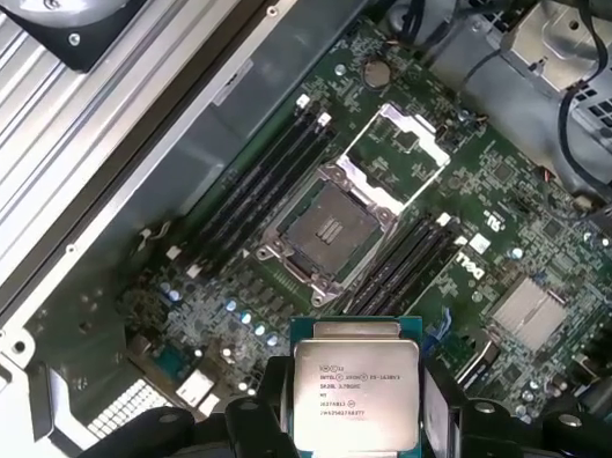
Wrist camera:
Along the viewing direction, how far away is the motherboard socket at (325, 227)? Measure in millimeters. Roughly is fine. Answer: The motherboard socket at (325, 227) is at a depth of 349 mm.
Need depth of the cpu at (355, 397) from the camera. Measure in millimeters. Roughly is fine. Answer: Seen from the camera, the cpu at (355, 397) lies at a depth of 151 mm.
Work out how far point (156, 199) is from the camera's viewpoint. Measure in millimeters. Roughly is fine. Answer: The distance between the lens and point (156, 199) is 286 mm.
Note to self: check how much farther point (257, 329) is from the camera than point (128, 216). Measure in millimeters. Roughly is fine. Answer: Seen from the camera, point (257, 329) lies further off than point (128, 216) by about 80 mm.
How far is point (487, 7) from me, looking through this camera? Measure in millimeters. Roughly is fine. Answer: The distance between the camera and point (487, 7) comes out to 333 mm.
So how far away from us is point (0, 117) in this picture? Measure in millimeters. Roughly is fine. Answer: Judging by eye, point (0, 117) is 377 mm from the camera.
